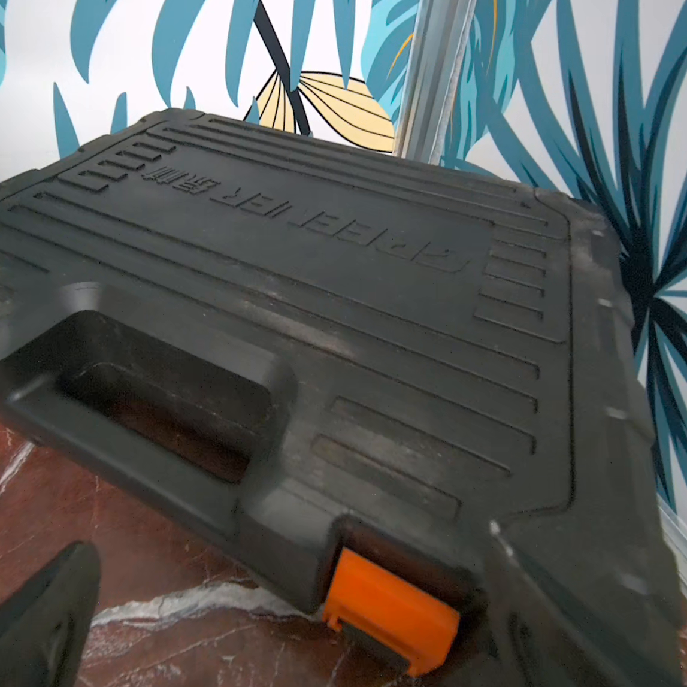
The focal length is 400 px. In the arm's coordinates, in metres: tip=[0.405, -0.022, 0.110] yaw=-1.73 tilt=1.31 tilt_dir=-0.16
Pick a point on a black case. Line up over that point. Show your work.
Black case: pixel (284, 302)
Where the gripper would land: (285, 667)
Offset right in the image: about -0.003 m
Offset up in the image: about 0.110 m
Image right, in the arm's axes = (cos(yaw), sin(yaw)) = (cos(-1.73), sin(-1.73)) = (-0.159, -0.987)
Image up, in the arm's axes = (-sin(yaw), cos(yaw)) = (0.987, -0.159)
Move = offset right * image right + offset up * image up = -0.003 * (-0.159, -0.987) + 0.110 * (0.987, -0.159) = (0.109, -0.015) m
New position = tip + move = (0.405, -0.022) + (0.109, -0.015) = (0.514, -0.037) m
Distance to move = sqrt(0.109^2 + (-0.015)^2) = 0.110 m
Lined up before moving (within 0.02 m)? 0.110 >= 0.02, so no
